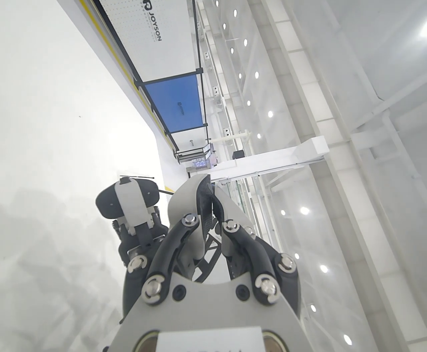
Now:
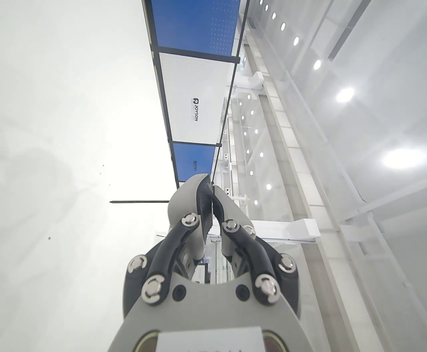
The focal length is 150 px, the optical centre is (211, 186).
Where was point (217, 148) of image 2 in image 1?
[198, 76]
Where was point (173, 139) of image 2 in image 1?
[143, 80]
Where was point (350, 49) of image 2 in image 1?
out of view
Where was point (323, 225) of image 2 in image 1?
[332, 139]
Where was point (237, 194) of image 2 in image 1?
[237, 131]
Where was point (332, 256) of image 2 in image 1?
[342, 168]
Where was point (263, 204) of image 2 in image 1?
[267, 136]
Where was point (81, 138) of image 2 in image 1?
out of view
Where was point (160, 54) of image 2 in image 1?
out of view
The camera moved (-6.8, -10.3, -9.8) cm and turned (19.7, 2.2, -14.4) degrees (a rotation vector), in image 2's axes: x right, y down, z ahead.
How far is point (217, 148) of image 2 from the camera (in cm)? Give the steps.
Match in image 1: (198, 76)
Lens distortion: small
With the camera's turn undone = (198, 76) rotated by (-19.7, -2.2, 14.4) degrees = (212, 140)
Shift in y = 140 - 148 = -8 px, too small to triangulate
Depth ≈ 275.0 cm
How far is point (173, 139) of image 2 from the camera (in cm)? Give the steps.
Match in image 1: (143, 80)
Lens distortion: small
With the camera's turn undone = (143, 80) rotated by (-19.7, -2.2, 14.4) degrees = (166, 132)
Shift in x = 166 - 173 = -7 px, too small to triangulate
Depth ≈ 267.0 cm
